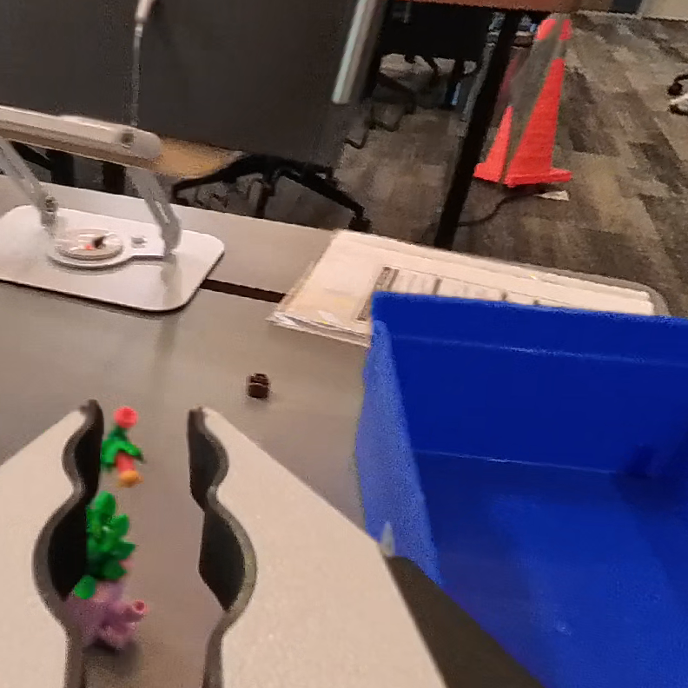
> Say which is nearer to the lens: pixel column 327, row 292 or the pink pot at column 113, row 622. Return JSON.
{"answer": "pink pot at column 113, row 622"}
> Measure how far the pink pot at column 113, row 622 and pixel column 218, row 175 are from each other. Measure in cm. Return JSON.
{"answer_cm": 236.3}
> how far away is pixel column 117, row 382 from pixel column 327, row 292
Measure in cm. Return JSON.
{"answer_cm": 23.1}
